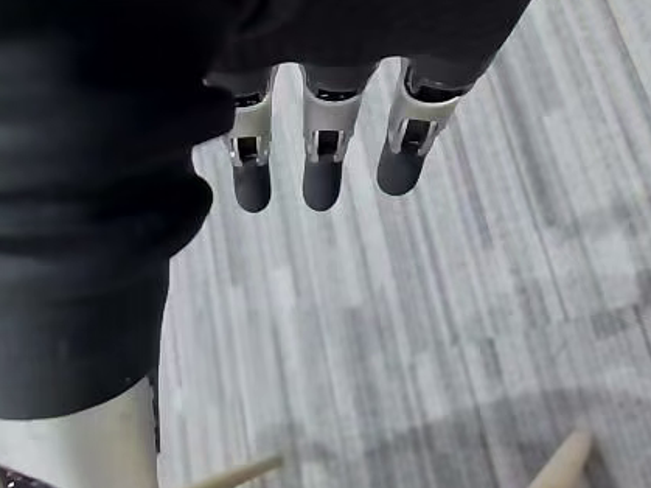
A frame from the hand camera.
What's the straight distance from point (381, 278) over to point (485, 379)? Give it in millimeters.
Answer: Estimated: 196 mm.
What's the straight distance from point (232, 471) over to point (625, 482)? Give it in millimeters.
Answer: Estimated: 443 mm.
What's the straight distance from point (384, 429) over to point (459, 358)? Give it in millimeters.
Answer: Estimated: 143 mm.
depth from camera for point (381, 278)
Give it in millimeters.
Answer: Close to 700 mm.
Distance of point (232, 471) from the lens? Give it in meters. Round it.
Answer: The camera is 0.57 m from point (232, 471).
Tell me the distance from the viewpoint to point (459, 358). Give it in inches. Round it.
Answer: About 24 in.
